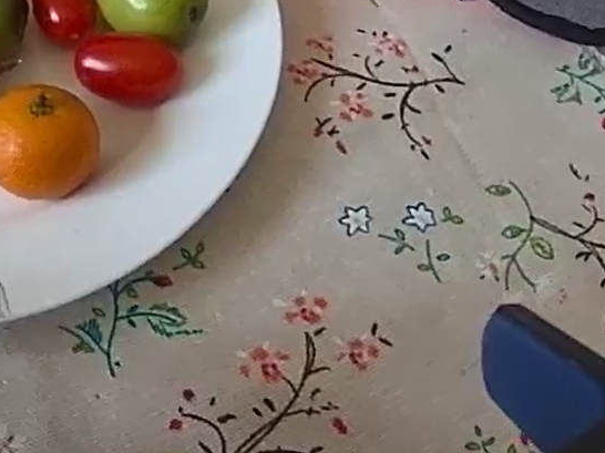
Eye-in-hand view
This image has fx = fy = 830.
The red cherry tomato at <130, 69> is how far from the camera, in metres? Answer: Roughly 0.234 metres.
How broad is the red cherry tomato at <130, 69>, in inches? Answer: Roughly 0.8 inches.
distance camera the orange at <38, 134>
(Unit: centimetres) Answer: Roughly 20.8 centimetres.
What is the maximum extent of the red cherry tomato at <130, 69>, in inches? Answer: Roughly 1.2 inches.
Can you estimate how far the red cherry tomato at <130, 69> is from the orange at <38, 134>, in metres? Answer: Roughly 0.038 metres.
